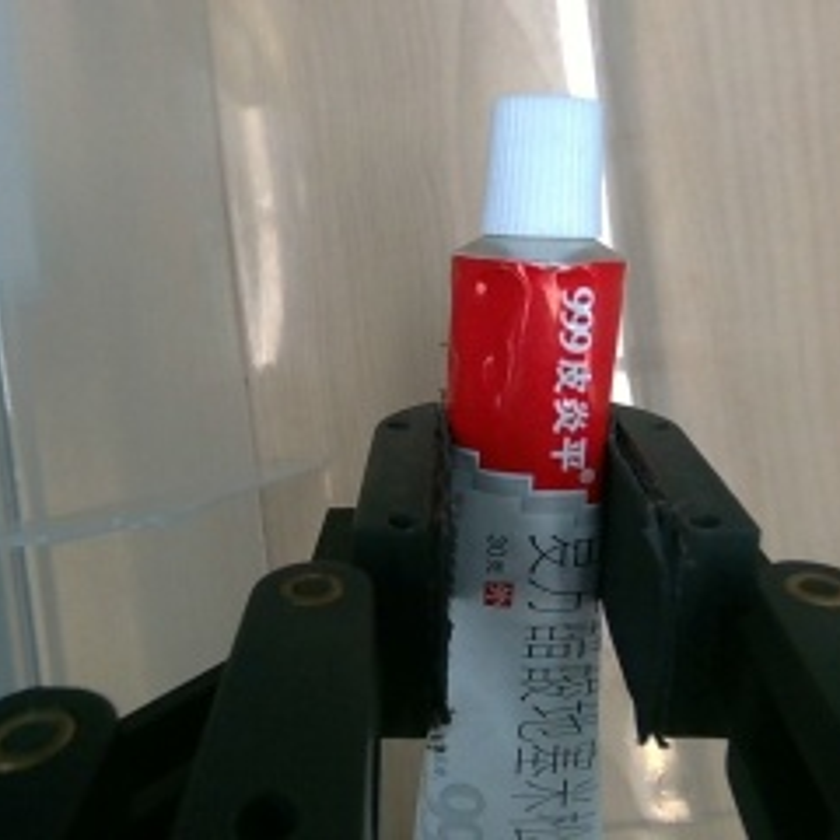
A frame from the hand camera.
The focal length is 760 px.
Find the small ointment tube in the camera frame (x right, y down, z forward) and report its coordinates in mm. (9, -6, 92)
